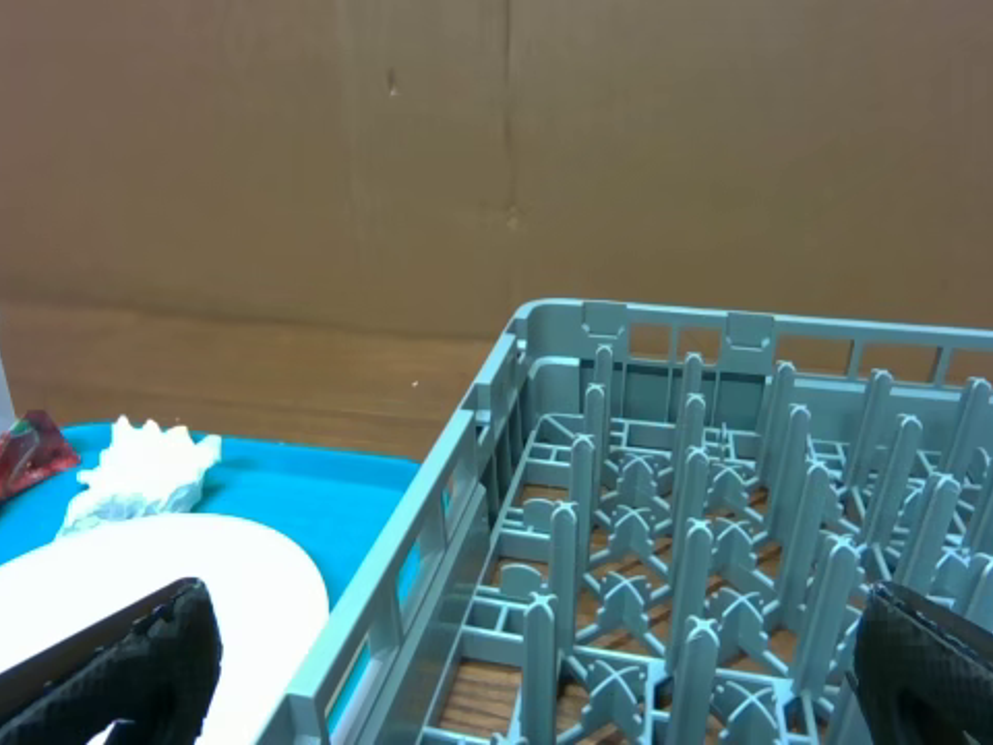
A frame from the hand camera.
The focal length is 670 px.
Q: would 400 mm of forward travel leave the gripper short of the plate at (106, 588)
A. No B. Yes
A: A. No
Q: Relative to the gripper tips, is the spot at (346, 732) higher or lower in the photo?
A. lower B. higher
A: A. lower
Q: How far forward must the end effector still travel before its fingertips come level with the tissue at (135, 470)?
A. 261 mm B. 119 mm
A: A. 261 mm
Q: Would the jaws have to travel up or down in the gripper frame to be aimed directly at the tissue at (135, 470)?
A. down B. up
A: A. down
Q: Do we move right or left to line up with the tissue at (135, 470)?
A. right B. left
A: B. left
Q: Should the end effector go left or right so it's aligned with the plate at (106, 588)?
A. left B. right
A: A. left
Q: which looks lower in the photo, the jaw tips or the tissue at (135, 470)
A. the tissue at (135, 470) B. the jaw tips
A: B. the jaw tips
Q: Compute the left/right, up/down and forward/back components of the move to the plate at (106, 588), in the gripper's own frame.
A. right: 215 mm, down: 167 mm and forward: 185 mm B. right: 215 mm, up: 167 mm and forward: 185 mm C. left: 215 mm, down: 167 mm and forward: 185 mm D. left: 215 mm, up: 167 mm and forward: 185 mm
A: C. left: 215 mm, down: 167 mm and forward: 185 mm
